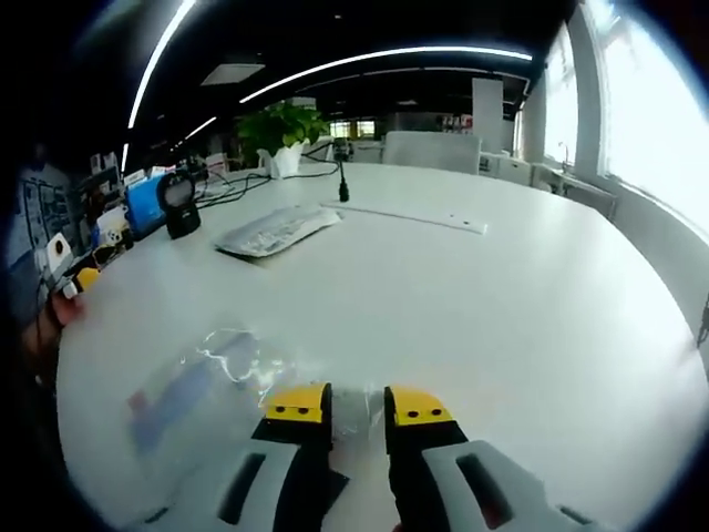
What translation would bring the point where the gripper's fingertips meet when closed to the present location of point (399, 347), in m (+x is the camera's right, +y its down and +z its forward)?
(0.009, -0.005, 0.025)

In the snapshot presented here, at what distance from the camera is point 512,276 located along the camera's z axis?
0.709 ft

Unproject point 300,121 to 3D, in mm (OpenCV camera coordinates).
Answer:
(-240, -537, 679)

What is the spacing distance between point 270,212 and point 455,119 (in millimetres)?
5593

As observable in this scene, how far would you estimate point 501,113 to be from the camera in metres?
3.502

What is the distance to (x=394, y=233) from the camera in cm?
30.8

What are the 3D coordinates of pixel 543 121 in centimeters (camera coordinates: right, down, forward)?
(294.7, -256.8, 248.8)

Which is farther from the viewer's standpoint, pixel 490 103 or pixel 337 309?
pixel 490 103

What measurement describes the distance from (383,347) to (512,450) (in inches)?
4.30

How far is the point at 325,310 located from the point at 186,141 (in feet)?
22.951

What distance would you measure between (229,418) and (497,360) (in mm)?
175

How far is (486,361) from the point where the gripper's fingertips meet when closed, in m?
0.069

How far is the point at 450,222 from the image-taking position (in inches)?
13.35

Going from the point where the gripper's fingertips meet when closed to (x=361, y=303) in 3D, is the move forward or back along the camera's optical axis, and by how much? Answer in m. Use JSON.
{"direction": "forward", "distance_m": 0.066}

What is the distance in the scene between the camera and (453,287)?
20.6 cm

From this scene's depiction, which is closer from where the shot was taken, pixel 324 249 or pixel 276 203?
pixel 324 249

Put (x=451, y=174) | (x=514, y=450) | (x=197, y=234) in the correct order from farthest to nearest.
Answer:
1. (x=451, y=174)
2. (x=197, y=234)
3. (x=514, y=450)

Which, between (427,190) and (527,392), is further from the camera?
(427,190)

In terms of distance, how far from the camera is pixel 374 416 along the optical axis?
111 millimetres

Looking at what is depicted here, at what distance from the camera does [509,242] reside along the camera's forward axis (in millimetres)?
282

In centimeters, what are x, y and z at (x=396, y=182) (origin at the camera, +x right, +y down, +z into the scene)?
(7.2, -24.1, 58.8)

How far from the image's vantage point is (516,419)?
0.318 ft

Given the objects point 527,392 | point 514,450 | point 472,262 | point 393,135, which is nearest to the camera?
point 514,450

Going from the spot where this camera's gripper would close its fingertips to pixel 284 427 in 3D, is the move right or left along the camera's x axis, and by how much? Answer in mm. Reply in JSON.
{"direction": "left", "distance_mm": 41}

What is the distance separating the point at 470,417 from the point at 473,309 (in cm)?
9.5

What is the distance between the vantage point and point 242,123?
2.069ft

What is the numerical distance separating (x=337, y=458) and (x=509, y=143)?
20.314 ft
